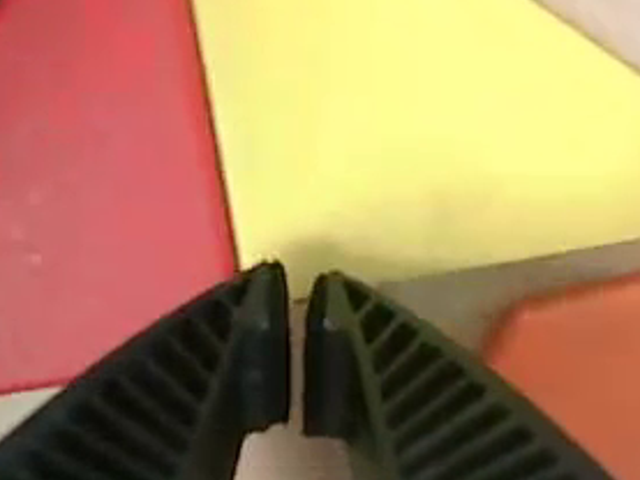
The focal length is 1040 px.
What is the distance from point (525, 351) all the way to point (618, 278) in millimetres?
15

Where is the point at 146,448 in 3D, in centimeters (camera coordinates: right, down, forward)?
(-1.6, 1.9, 9.8)

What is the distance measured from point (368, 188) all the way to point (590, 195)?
1.10 inches

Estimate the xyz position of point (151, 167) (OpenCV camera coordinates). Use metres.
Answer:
(-0.022, -0.009, 0.134)

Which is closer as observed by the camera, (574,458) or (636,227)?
(574,458)

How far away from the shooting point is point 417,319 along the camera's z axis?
115 mm

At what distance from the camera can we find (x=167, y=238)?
0.446ft

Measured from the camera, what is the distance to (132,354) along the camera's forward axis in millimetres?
108

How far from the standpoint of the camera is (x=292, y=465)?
0.140 metres

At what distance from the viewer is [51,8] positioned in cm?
13.1

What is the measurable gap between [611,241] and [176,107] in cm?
5.8

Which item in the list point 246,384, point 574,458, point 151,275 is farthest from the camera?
point 151,275

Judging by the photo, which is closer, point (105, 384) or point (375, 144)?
point (105, 384)

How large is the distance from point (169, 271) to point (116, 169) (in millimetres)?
15

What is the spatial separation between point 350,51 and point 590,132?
32 millimetres

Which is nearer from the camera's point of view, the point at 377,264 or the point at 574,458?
the point at 574,458

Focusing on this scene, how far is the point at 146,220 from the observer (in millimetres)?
136

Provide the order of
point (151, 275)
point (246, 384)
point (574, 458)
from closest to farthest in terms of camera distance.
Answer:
point (574, 458), point (246, 384), point (151, 275)

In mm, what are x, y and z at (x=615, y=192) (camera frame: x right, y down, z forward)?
(37, -6, 130)

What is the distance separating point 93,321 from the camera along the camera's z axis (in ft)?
0.455

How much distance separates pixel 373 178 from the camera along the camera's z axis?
13.2 centimetres

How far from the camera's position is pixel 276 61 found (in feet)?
0.427
